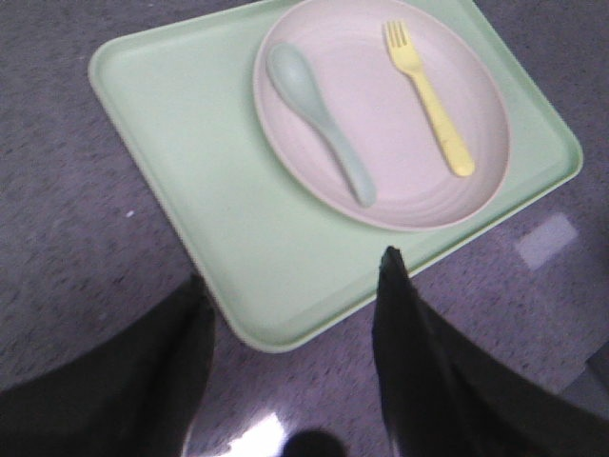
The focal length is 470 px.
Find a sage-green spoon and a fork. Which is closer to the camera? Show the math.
Sage-green spoon: at (290, 71), depth ≈ 37.7 cm
Fork: at (404, 56), depth ≈ 43.8 cm
Depths: 37.7 < 43.8
Answer: sage-green spoon
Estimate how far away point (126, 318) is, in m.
0.301
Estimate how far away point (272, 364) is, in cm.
31.4
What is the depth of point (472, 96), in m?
0.434
